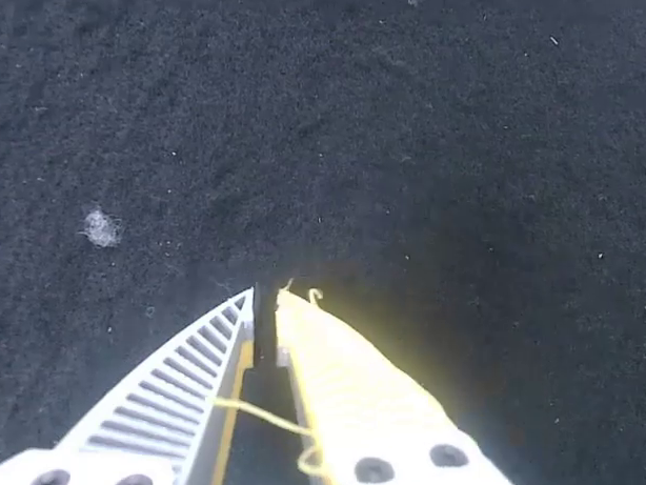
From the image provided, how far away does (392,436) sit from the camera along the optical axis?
8.1 cm

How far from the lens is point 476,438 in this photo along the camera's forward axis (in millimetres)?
166

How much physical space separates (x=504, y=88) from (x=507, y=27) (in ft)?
0.10

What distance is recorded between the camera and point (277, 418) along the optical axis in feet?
0.49

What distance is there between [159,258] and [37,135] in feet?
0.18

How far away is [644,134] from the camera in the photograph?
211 millimetres

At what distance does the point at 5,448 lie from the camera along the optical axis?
134mm

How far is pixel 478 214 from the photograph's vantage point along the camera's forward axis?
0.603 ft

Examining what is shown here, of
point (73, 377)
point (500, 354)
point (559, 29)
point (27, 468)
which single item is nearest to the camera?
point (27, 468)

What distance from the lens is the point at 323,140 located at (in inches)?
6.91

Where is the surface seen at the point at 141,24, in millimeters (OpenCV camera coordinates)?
(-65, -78, 169)

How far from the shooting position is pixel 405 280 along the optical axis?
0.565 feet

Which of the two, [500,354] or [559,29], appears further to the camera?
[559,29]

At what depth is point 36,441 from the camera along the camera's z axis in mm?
136

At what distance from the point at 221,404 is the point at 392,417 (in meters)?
0.03

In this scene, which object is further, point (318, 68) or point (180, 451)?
point (318, 68)

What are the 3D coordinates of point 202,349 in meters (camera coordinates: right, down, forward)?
(-0.027, 0.024, 0.107)

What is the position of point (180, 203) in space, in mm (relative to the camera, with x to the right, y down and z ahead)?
(-48, -13, 159)

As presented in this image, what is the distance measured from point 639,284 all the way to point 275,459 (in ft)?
0.51

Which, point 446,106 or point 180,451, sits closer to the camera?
point 180,451

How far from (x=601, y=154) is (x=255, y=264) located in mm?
152

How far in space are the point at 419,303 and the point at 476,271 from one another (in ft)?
0.09

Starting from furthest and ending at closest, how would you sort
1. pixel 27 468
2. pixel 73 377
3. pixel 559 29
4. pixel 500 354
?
pixel 559 29 → pixel 500 354 → pixel 73 377 → pixel 27 468
